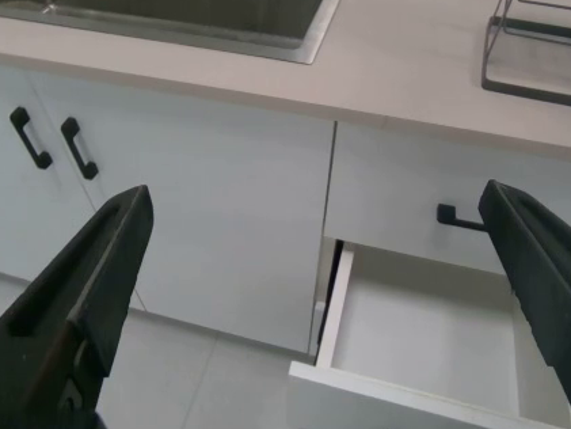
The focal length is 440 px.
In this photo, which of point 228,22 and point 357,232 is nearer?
point 357,232

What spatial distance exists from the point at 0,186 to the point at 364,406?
63.9 cm

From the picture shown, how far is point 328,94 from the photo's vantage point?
0.416 meters

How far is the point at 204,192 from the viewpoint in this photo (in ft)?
1.894

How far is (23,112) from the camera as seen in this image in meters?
0.545

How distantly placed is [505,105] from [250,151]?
263mm

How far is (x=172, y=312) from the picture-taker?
902 millimetres

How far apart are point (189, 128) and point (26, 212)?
0.428 metres

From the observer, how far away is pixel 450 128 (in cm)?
39.5

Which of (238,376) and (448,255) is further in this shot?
(238,376)

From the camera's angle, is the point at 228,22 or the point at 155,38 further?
the point at 228,22

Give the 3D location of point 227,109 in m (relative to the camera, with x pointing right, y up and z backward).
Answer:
(-0.060, 0.108, -0.455)

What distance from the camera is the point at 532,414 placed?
60.5 centimetres

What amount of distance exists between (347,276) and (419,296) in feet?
0.610

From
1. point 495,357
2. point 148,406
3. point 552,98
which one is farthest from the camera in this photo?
point 148,406

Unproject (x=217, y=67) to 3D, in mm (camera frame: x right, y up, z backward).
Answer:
(-68, 146, -441)

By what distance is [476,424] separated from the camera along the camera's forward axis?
0.471m

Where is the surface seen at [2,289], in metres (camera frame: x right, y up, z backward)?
(-0.704, -0.187, -1.090)

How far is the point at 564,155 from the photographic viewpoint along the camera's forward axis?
0.387 m

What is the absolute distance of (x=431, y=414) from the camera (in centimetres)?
48.3

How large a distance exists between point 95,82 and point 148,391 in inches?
27.88

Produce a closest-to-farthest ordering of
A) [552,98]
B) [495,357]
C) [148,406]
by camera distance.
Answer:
[552,98] → [495,357] → [148,406]

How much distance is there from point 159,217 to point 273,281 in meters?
0.204
